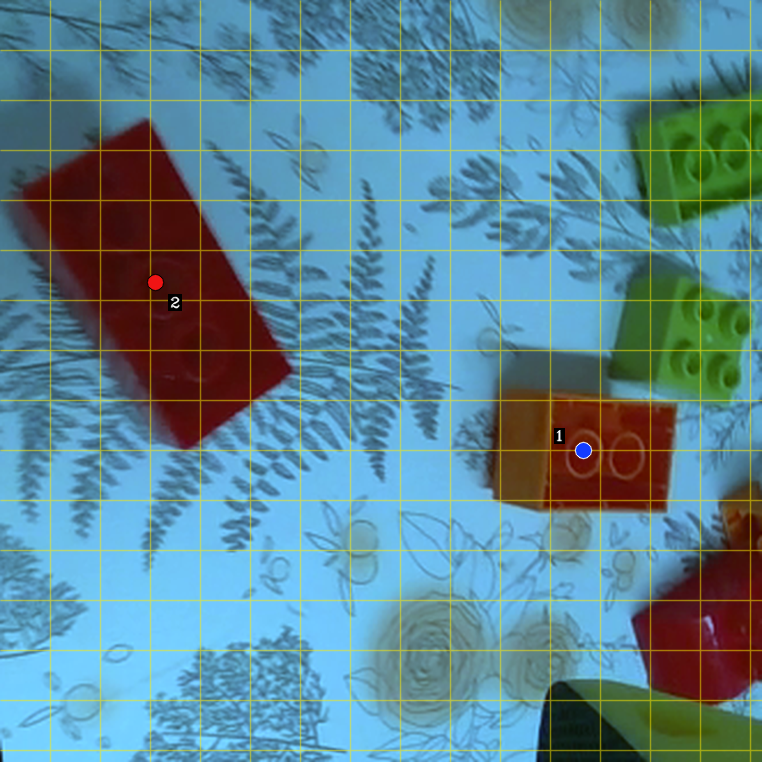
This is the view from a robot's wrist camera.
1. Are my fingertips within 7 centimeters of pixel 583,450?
No.
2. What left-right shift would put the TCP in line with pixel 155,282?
Left by 2.2 centimeters.
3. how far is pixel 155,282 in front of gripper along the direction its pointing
11.0 centimeters.
